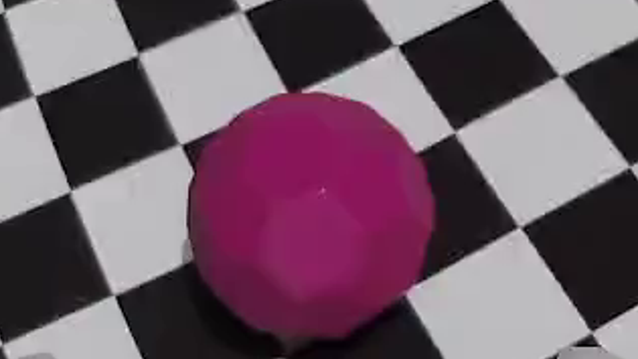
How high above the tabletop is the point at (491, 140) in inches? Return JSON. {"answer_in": 0.0}
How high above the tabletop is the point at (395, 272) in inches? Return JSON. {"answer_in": 0.7}
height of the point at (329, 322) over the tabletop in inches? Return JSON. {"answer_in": 0.6}
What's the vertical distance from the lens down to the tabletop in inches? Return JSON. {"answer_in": 5.9}
